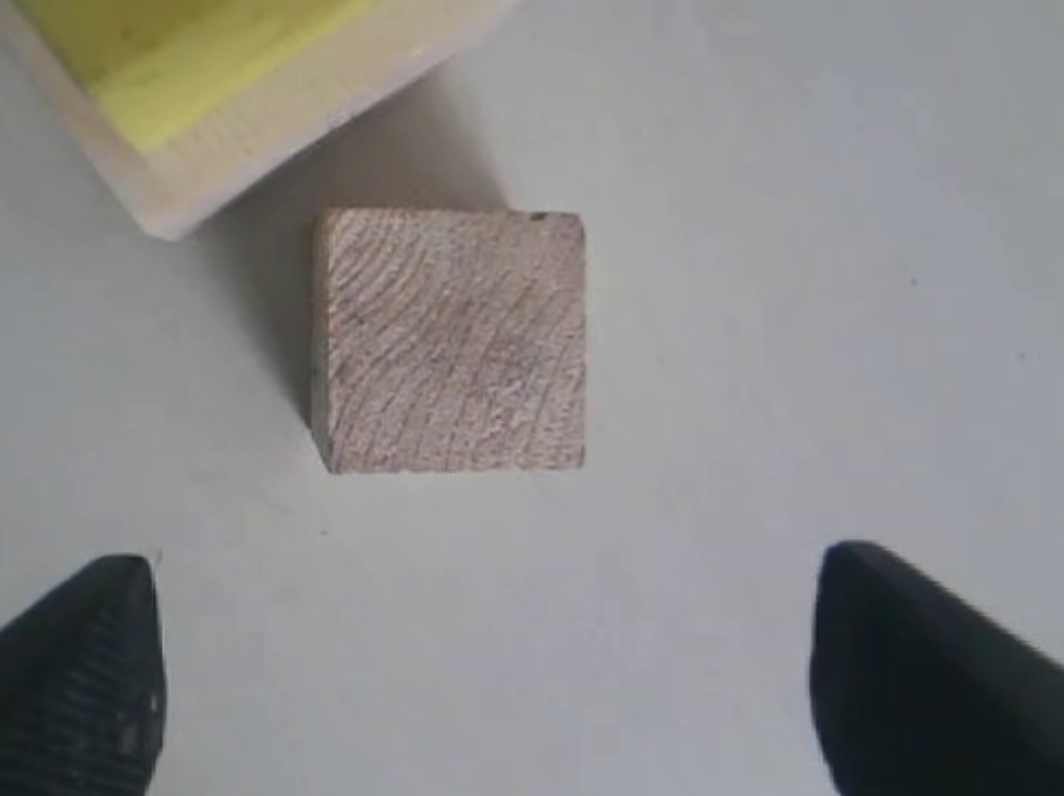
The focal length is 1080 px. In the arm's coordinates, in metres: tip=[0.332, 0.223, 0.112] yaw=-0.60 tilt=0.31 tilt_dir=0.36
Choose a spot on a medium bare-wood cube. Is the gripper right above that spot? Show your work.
Medium bare-wood cube: at (450, 314)
Spot straight below the gripper: (394, 466)
Error right in the image ≈ 0.010 m
Error up in the image ≈ 0.028 m
Image right, in the arm's axes = (cos(yaw), sin(yaw)) = (cos(-0.60), sin(-0.60)) = (0.825, -0.565)
Image up, in the arm's axes = (-sin(yaw), cos(yaw)) = (0.565, 0.825)
Move = error right × image right + error up × image up = 0.010 × (0.825, -0.565) + 0.028 × (0.565, 0.825) = (0.024, 0.017) m
Target = tip + move = (0.332, 0.223) + (0.024, 0.017) = (0.356, 0.240) m
Distance to move = √(0.024² + 0.017²) = 0.029 m
Lined up (within 0.02 m)? 0.029 ≥ 0.02, so no
